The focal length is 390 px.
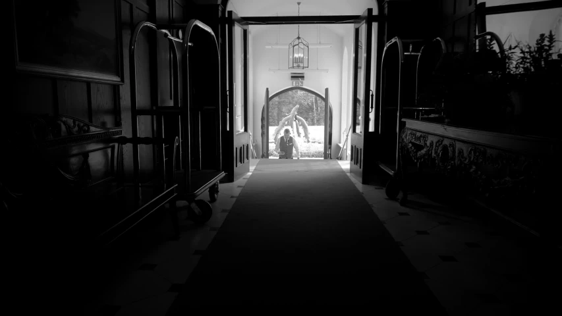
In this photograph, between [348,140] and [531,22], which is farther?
[348,140]

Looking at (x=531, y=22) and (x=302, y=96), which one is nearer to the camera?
(x=531, y=22)

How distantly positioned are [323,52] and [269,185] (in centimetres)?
811

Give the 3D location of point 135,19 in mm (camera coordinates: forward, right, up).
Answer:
(3752, -1389, 1323)

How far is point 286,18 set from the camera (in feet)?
18.1

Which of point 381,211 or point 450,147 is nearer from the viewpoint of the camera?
point 450,147

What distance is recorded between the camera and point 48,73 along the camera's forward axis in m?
2.42

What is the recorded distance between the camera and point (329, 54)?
1252cm

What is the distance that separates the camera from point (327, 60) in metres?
12.6

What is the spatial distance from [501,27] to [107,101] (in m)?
3.79

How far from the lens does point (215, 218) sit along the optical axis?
150 inches

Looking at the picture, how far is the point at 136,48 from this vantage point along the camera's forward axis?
12.5ft

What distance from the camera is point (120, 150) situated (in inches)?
128

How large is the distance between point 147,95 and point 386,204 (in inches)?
112

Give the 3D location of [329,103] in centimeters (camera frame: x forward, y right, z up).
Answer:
(1276, 156, 178)

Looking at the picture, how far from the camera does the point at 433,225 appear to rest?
3.57 metres

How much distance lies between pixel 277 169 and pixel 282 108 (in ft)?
39.9

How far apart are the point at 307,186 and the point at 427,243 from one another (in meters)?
2.48

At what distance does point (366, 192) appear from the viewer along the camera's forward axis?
16.5 ft

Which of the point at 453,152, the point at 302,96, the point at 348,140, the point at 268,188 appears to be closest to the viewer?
the point at 453,152

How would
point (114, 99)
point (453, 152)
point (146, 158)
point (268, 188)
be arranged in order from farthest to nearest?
point (268, 188)
point (146, 158)
point (114, 99)
point (453, 152)

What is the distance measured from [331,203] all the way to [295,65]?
344 inches

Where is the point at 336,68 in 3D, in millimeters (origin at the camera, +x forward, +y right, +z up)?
(12617, 1775, 2885)
